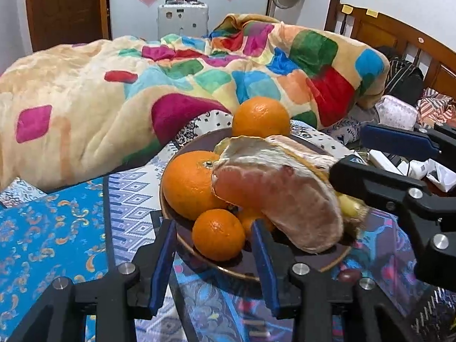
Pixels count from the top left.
### The small orange located at x=218, y=235: how wide?
3.7 cm

### From the camera, how far is the small orange located at x=218, y=235?
14.4 cm

